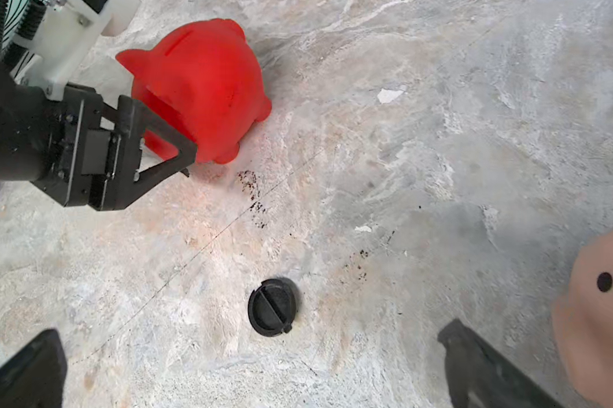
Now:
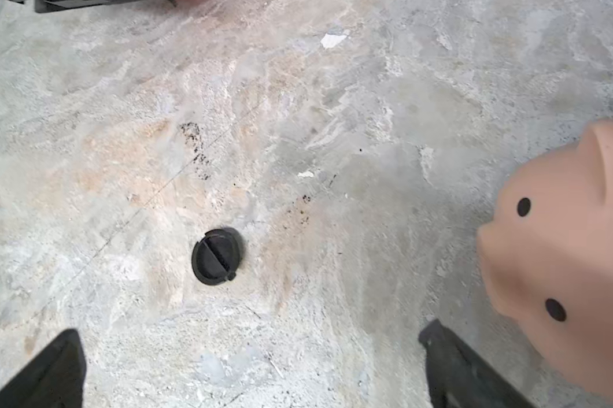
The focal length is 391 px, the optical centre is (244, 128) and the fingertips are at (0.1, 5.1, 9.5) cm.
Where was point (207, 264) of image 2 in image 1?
[263, 314]
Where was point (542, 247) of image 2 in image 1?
out of view
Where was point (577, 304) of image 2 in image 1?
out of view
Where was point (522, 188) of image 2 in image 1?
[601, 262]
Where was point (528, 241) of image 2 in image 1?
[612, 319]
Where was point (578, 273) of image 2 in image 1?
out of view
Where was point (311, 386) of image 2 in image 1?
out of view
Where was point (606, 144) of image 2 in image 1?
out of view
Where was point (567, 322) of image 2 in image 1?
out of view
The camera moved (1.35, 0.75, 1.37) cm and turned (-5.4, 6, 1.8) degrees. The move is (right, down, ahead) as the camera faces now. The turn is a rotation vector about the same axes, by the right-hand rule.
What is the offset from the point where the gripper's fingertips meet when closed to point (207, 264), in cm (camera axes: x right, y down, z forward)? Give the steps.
Same point in image 1: (263, 314)
Lens distortion: small
With the camera's turn undone = (263, 314) rotated by (5.4, -6, -1.8) degrees = (227, 271)
Disparity in x = 227 - 207 = 20 px
Pixels from centre = 227 - 244 = -17 px
Depth = (focal length * move right - pixels from centre * move ahead) / disparity = (391 * 1.35 - (-17) * 1.37) / 20 = (527.85 - (-23.29)) / 20 = 551.14 / 20 = 27.6 cm
Right of the camera ~ -2.6 cm
Down from the camera ~ 9.0 cm
From the fingertips = (right, down, depth) - fingertips = (-2.6, 9.0, 27.6) - (0.1, 5.1, 9.5) = (-2.7, 3.9, 18.1) cm
Between the fingers? no
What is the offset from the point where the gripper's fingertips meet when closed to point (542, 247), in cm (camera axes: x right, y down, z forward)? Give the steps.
Same point in image 1: out of view, so can't triangulate
Estimated depth ~ 15.2 cm
Right of the camera ~ 11.6 cm
Down from the camera ~ 4.3 cm
From the fingertips = (right, down, depth) - fingertips = (11.6, 4.3, 15.2) - (0.1, 5.1, 9.5) = (11.5, -0.8, 5.7) cm
Between the fingers? no
